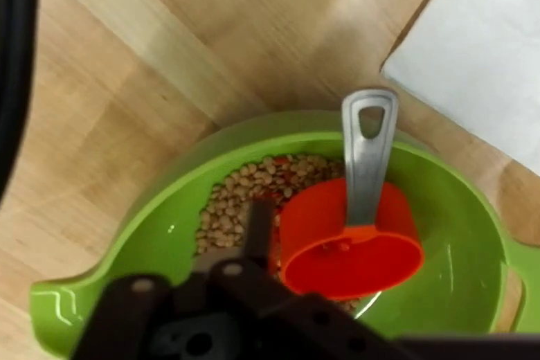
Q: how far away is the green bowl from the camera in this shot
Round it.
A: approx. 0.28 m
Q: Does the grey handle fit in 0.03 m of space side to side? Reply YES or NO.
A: YES
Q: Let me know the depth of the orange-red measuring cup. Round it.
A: approx. 0.30 m
